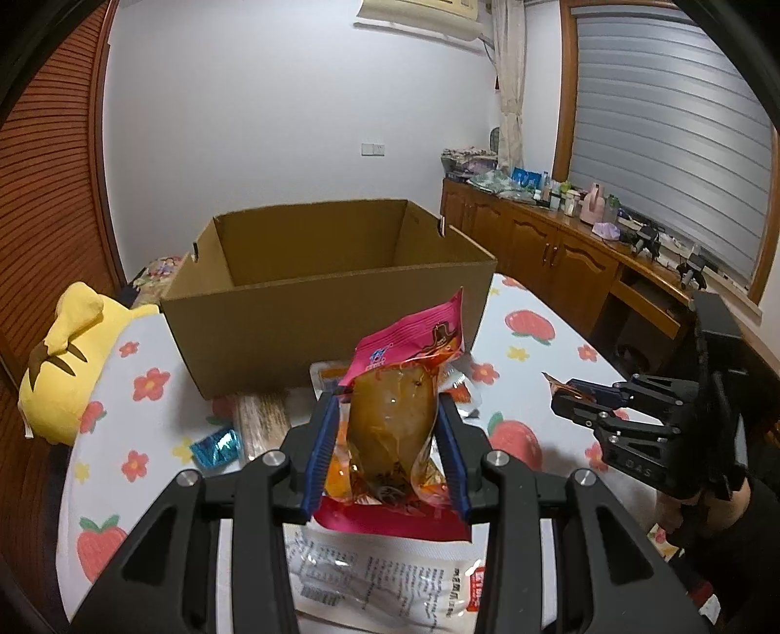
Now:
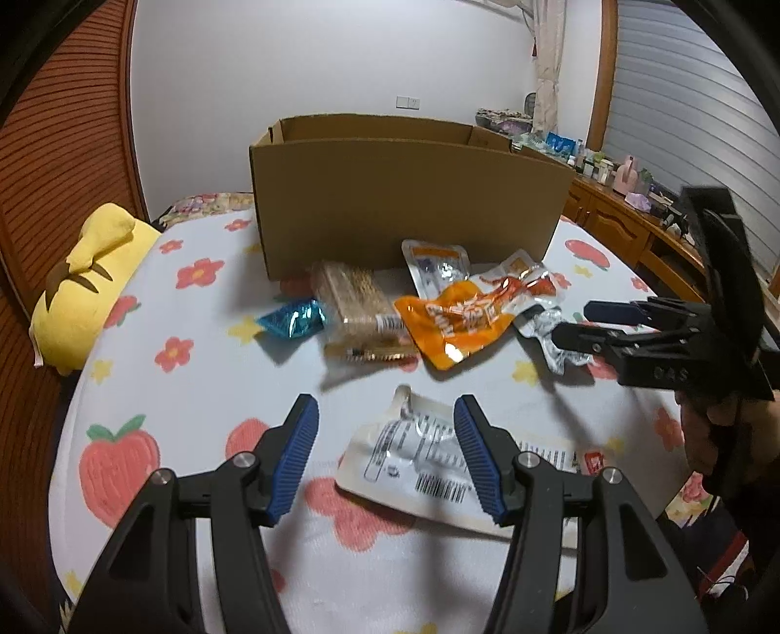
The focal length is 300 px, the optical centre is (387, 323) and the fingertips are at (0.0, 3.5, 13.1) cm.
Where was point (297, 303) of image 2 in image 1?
[221, 431]
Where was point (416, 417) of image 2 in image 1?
[303, 544]
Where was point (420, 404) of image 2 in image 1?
[307, 532]
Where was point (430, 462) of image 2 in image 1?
[311, 577]
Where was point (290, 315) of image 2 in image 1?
[214, 446]
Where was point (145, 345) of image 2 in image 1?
[112, 453]
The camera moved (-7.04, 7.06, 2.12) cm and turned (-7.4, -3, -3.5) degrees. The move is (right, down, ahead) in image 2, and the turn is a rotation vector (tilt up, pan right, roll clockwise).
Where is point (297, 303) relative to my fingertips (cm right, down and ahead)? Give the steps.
Match in image 1: (221, 431)
Lens distortion: too large to triangulate
Depth by eye: about 21.0 cm
Right of the camera: about -6.5 cm
Down from the camera: about -1.4 cm
Offset = (right, down, depth) - fingertips = (-6.5, -1.4, 21.0) - (0.0, 3.5, 13.1) = (-6.5, -4.9, 7.9) cm
Between the fingers? no
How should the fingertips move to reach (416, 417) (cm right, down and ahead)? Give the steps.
Match in image 1: (303, 544)
Lens distortion: too large to triangulate
Depth by eye: about 14.9 cm
Right of the camera = (x - centre x) * depth / focal length = (416 - 387) * 14.9 / 300 = 1.4 cm
Down from the camera = (y - centre y) * depth / focal length = (417 - 323) * 14.9 / 300 = 4.7 cm
Offset = (right, down, depth) - fingertips = (1.4, 4.7, 14.9) - (0.0, 3.5, 13.1) = (1.4, 1.2, 1.8) cm
Between the fingers? maybe
